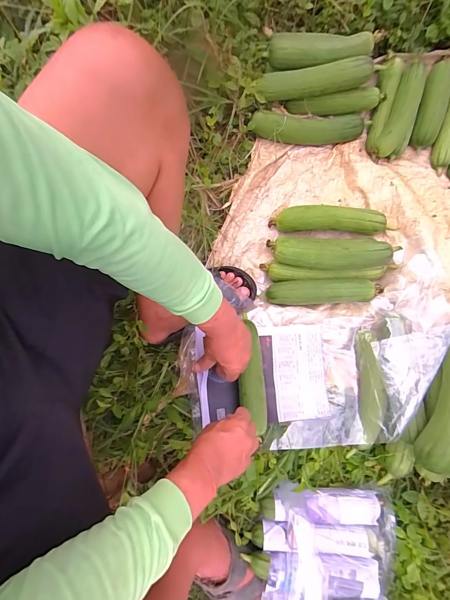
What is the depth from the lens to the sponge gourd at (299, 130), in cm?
72.1
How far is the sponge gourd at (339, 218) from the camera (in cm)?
66.9
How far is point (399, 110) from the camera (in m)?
0.642
